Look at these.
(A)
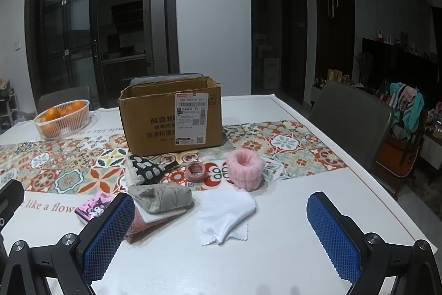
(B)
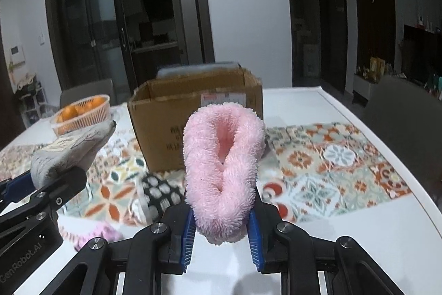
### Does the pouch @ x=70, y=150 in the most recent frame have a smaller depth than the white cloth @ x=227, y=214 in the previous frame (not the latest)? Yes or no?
Yes.

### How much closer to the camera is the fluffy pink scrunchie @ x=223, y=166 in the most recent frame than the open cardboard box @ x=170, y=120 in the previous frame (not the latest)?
0.354 metres.

